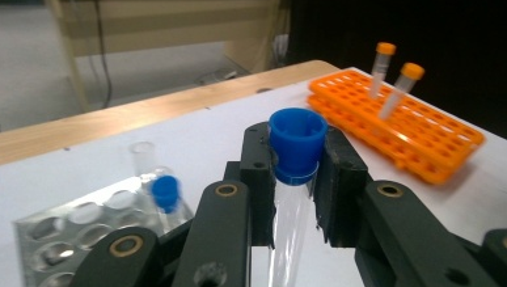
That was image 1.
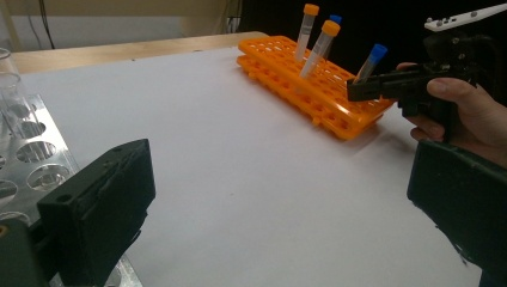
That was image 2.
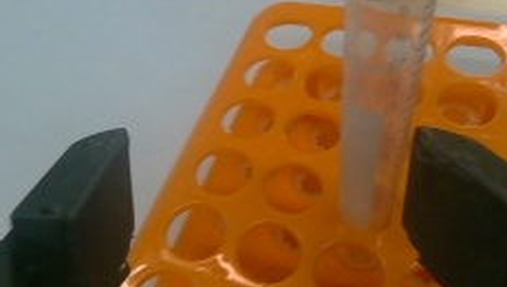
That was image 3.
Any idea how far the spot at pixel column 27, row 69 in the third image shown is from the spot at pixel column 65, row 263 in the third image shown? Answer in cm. 23.8 cm.
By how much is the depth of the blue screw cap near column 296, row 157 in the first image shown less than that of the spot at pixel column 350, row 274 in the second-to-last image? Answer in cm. 12.8 cm.
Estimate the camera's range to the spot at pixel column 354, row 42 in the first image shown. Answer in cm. 130.0 cm.
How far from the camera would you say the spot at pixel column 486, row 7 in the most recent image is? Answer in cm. 28.6 cm.
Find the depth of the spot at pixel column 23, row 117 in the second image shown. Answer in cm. 17.2 cm.
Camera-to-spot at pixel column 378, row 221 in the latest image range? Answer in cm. 13.3 cm.
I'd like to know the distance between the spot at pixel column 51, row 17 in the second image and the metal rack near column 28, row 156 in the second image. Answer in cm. 162.2 cm.
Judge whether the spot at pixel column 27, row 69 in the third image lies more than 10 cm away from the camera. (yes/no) Yes.
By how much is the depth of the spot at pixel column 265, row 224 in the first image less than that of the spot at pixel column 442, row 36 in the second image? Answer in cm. 22.3 cm.
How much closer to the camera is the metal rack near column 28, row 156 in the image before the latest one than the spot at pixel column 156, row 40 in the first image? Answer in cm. 137.4 cm.
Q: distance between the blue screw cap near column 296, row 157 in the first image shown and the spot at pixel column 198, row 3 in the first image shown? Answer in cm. 165.9 cm.
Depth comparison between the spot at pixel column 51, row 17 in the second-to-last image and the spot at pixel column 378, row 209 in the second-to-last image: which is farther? The spot at pixel column 51, row 17 in the second-to-last image.
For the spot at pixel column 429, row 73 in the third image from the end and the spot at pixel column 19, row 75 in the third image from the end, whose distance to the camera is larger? The spot at pixel column 19, row 75 in the third image from the end.
